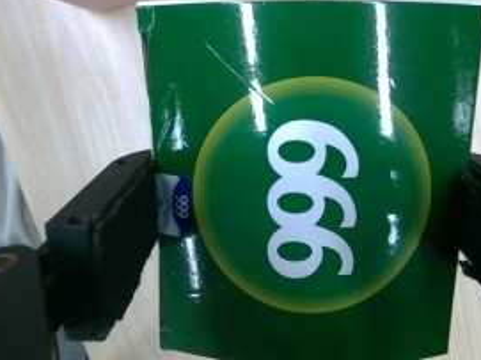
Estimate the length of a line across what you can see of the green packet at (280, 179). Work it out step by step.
Actual size: about 6.0 cm
Edge pixels: (158, 179), (455, 179)
Size in pixels = 455 - 158 = 297 px
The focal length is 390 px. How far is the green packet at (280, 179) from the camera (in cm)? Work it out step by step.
Distance = focal length * actual size / size in pixels = 390 * 6.0 / 297 = 7.9 cm
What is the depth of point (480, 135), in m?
0.27
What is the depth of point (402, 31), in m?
0.07
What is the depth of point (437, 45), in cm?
7.1
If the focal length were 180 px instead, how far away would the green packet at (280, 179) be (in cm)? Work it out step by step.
Distance = focal length * actual size / size in pixels = 180 * 6.0 / 297 = 3.6 cm
